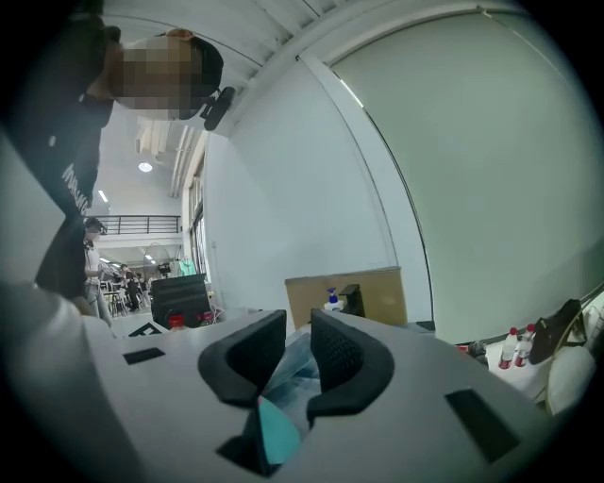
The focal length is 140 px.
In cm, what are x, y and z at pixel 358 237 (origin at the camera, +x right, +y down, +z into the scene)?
(24.5, -1.7, 56.3)

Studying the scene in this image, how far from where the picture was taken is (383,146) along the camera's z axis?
17.56 inches

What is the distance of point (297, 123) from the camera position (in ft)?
2.49

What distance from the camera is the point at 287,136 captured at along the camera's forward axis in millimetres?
823

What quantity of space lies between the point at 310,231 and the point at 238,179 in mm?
1044

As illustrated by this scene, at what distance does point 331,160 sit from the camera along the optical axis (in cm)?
62.8

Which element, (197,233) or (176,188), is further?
(176,188)

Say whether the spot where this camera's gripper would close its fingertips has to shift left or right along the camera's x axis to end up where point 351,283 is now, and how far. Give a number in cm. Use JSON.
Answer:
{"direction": "right", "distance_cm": 22.5}

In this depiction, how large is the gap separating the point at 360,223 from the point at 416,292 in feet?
1.11

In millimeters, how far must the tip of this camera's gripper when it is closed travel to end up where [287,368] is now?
516

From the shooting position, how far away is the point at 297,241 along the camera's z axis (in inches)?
31.10

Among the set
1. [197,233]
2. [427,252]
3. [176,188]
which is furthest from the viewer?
[176,188]

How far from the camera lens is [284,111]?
83.8cm

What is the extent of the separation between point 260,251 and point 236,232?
45.7 cm

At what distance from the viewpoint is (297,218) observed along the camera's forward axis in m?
0.79

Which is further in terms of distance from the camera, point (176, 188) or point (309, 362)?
point (176, 188)

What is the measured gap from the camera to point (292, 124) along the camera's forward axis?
0.79 m

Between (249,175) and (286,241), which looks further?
(249,175)

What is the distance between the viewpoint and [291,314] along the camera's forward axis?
83.9 centimetres

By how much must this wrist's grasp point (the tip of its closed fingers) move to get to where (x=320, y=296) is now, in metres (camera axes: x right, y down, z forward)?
(0.111, 0.218, 0.559)

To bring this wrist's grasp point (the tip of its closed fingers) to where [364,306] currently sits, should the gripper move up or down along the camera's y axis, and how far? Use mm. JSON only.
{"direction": "down", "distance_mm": 207}

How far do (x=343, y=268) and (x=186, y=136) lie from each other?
566.3 cm

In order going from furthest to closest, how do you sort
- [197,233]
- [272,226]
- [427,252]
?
[197,233], [272,226], [427,252]

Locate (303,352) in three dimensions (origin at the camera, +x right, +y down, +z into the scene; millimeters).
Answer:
(18, 452, 492)

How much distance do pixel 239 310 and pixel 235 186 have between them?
3.983 feet

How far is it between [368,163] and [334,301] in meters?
0.56

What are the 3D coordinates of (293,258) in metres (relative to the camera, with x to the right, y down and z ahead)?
(-0.030, 0.096, 0.813)
